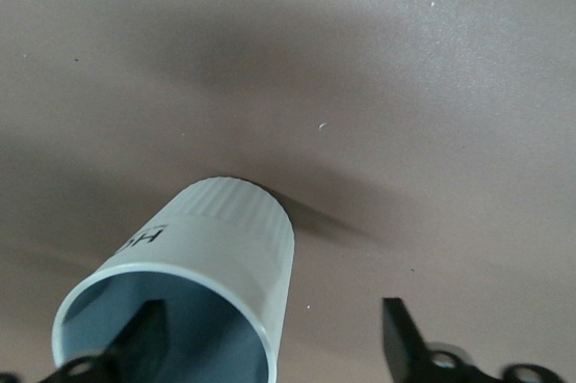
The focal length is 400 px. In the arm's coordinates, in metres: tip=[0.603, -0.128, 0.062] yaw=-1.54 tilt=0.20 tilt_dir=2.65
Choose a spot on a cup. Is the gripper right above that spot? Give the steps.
Cup: at (201, 300)
Spot straight below the gripper: (275, 307)
Offset right in the image ~ -0.046 m
Offset up in the image ~ -0.025 m
Image right, in the arm's axes = (cos(yaw), sin(yaw)) = (cos(-1.54), sin(-1.54)) = (0.031, -1.000)
Image up, in the arm's axes = (-sin(yaw), cos(yaw)) = (1.000, 0.031)
Move = offset right * image right + offset up * image up = -0.046 * (0.031, -1.000) + (-0.025) * (1.000, 0.031) = (-0.026, 0.045) m
Target = tip + move = (0.603, -0.128) + (-0.026, 0.045) = (0.577, -0.083) m
Distance to move = sqrt((-0.026)**2 + 0.045**2) = 0.052 m
Lined up (within 0.02 m)? 0.052 >= 0.02, so no
